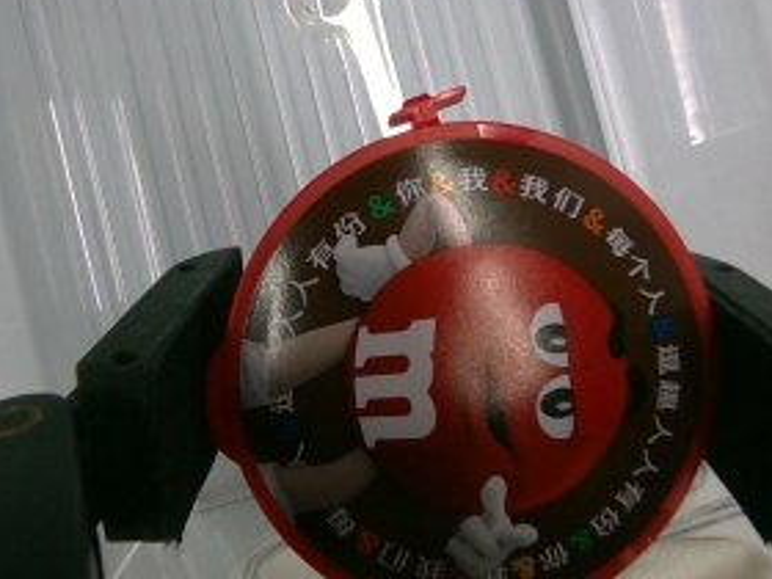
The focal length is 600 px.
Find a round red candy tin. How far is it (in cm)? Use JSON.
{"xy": [464, 373], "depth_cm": 6.4}
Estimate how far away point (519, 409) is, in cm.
6.5
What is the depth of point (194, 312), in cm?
7.4
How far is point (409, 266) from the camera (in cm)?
6.4
